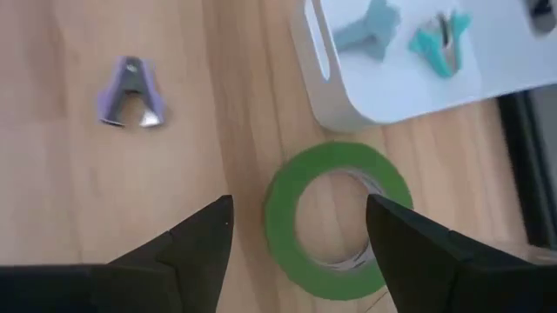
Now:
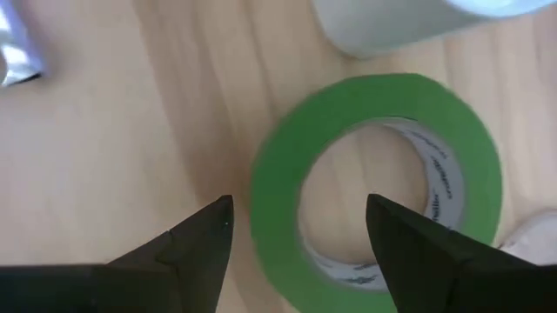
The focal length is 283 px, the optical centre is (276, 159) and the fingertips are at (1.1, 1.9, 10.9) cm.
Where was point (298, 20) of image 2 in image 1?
[301, 107]
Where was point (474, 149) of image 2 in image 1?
[397, 190]
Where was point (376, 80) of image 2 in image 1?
[341, 144]
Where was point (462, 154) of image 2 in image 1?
[390, 192]
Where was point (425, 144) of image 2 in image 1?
[370, 185]
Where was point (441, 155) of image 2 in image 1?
[380, 193]
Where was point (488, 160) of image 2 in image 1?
[406, 198]
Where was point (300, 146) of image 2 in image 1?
[299, 176]
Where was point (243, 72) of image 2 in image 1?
[267, 133]
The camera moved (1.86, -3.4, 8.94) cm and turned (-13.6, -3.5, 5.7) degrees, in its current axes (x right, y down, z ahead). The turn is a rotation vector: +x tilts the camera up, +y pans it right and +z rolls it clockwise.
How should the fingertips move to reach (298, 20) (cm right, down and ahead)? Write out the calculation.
Match in image 1: (301, 107)
Lens distortion: small
Without the rotation = (301, 107) rotated by (13.6, 3.5, -5.7) degrees = (312, 29)
Disparity in x = 312 - 298 = 14 px
Pixels from centre = 312 - 276 = 36 px
Depth = (focal length * move right - pixels from centre * move ahead) / disparity = (283 * 1.86 - 36 * 8.94) / 14 = (526.38 - 321.84) / 14 = 204.54 / 14 = 14.6 cm
Right of the camera = (x - centre x) * depth / focal length = (298 - 276) * 14.6 / 283 = 1.1 cm
Down from the camera = (y - centre y) * depth / focal length = (20 - 159) * 14.6 / 283 = -7.2 cm
Offset = (right, down, depth) - fingertips = (1.1, -7.2, 14.6) - (1.1, 1.9, 10.9) = (0.0, -9.1, 3.7) cm
Between the fingers? no
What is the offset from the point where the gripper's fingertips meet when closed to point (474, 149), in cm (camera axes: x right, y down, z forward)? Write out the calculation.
Match in image 1: (397, 190)
Lens distortion: small
Without the rotation = (397, 190) rotated by (13.6, 3.5, -5.7) degrees = (418, 109)
Disparity in x = 418 - 474 = -56 px
Pixels from centre = 418 - 276 = 142 px
Depth = (focal length * move right - pixels from centre * move ahead) / disparity = (283 * 1.86 - 142 * 8.94) / (-56) = (526.38 - 1269.48) / (-56) = -743.1 / (-56) = 13.3 cm
Right of the camera: about 9.5 cm
Down from the camera: about -0.5 cm
Offset = (right, down, depth) - fingertips = (9.5, -0.5, 13.3) - (1.1, 1.9, 10.9) = (8.4, -2.4, 2.4) cm
Between the fingers? no
